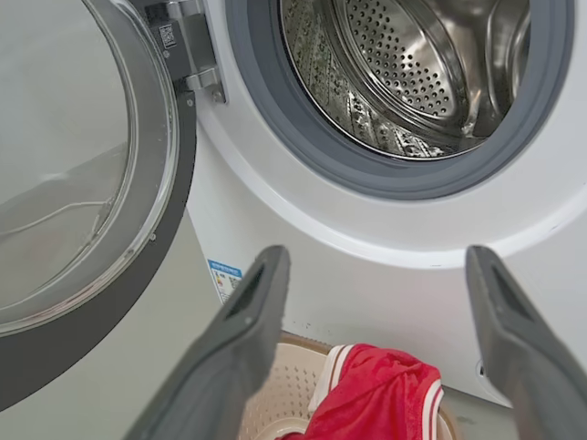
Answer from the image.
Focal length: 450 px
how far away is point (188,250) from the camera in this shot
1.064 m.

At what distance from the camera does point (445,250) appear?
0.498 m.

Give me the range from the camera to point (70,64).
0.453 m.

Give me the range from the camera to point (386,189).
0.501 m.

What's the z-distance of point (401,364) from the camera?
0.510 m.

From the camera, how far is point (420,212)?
0.493 m.

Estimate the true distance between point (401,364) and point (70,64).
0.456 m.

